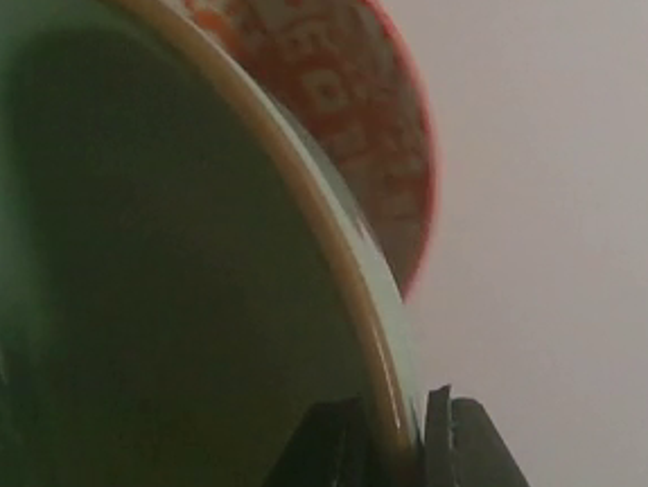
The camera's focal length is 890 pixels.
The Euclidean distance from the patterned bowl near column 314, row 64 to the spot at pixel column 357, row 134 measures 1.5 cm.
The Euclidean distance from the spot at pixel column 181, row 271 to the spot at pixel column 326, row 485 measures 6.5 cm.
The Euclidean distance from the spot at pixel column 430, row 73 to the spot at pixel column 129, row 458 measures 36.5 cm.
